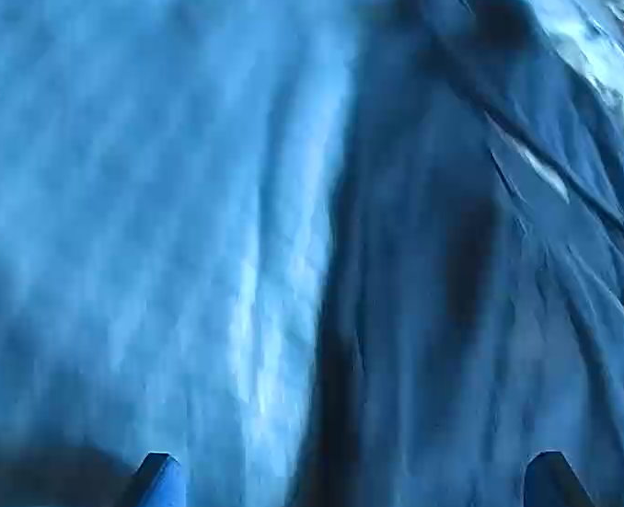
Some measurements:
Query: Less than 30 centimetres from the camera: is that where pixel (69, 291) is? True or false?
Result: True.
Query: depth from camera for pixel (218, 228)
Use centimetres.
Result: Looks like 17.5 centimetres.
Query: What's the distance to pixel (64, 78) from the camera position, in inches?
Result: Estimated at 6.5 inches.
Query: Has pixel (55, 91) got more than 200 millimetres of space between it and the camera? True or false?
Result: False.
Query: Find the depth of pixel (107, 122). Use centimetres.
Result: I'd estimate 16.9 centimetres.
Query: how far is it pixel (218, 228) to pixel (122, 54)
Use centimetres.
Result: Approximately 7.4 centimetres.
